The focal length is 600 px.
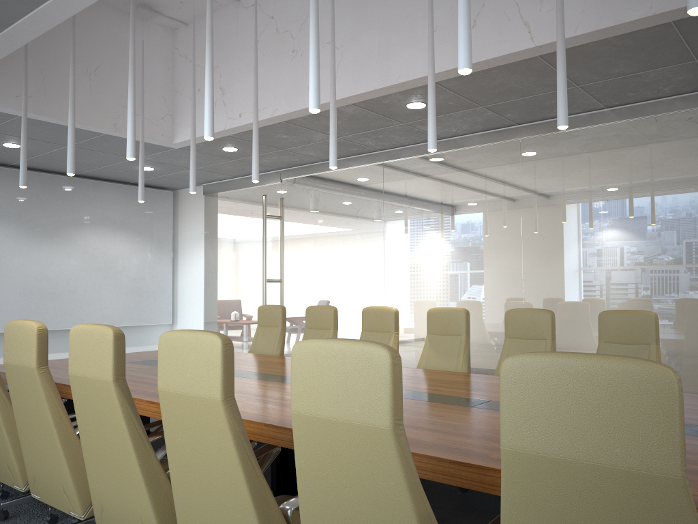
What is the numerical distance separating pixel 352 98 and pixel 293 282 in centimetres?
400

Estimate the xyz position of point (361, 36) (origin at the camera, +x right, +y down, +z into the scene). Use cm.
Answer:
(12, -221, 592)

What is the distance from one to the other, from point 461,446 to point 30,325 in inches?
97.4

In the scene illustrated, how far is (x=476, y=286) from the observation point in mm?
7440

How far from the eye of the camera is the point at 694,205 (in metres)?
5.96

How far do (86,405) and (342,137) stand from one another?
5277 mm

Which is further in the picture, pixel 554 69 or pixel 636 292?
pixel 636 292

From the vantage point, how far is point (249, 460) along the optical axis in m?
2.39

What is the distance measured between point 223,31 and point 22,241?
469 centimetres

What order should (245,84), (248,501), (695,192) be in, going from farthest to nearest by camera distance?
(245,84) > (695,192) > (248,501)

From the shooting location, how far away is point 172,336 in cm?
256

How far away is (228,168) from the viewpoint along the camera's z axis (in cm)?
951

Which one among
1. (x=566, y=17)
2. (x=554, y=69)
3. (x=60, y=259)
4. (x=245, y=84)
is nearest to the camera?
(x=566, y=17)

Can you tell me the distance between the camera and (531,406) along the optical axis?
1.56 meters

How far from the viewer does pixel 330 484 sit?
2054mm

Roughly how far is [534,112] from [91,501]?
18.4 feet

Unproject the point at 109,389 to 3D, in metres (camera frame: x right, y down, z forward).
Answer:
(-1.14, 0.61, 2.88)

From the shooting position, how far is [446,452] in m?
2.51

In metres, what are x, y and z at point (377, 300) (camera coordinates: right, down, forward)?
(0.40, 0.53, 8.38)

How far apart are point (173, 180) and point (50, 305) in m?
2.85

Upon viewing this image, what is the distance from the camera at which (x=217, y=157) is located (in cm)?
873

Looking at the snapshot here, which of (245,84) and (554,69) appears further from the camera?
(245,84)

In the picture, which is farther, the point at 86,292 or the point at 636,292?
the point at 86,292
